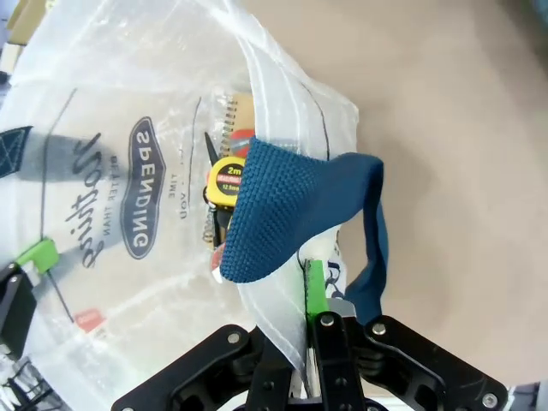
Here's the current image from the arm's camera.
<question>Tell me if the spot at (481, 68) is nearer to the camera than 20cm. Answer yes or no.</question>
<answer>No.</answer>
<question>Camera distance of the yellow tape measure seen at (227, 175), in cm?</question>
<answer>33.6cm.</answer>
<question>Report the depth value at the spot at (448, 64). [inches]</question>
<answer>11.6in.</answer>
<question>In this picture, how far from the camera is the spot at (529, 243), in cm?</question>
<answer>30.3cm.</answer>
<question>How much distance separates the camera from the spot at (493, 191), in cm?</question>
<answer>30.8cm.</answer>
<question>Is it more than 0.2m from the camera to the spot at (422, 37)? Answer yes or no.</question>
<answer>Yes.</answer>
